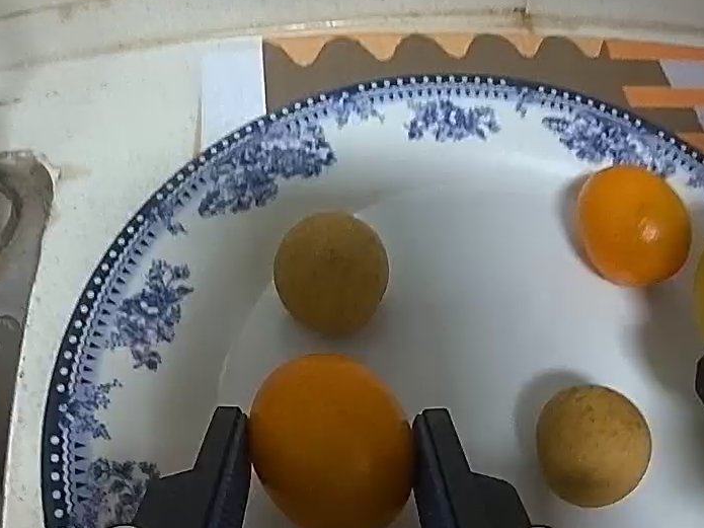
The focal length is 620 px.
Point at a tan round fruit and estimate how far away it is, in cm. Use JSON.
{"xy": [330, 273], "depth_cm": 14.0}
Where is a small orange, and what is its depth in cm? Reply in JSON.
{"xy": [634, 224], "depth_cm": 14.6}
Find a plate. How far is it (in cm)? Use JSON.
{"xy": [176, 290], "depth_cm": 15.4}
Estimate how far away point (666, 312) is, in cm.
15.5
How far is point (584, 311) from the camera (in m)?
0.156
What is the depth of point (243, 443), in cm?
10.8
